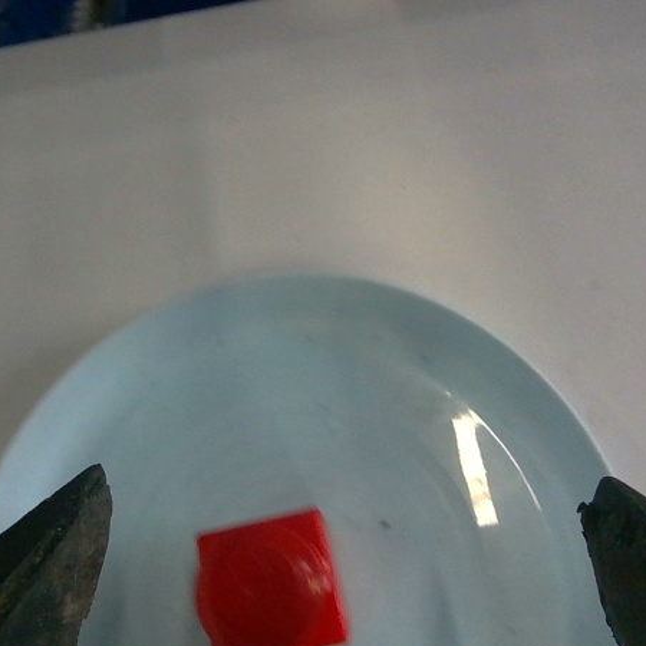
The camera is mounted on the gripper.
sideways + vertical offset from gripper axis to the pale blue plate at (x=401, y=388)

right: 0.024 metres / down: 0.032 metres

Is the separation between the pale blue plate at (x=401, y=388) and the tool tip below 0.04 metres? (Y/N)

N

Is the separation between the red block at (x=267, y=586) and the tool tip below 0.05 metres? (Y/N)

Y

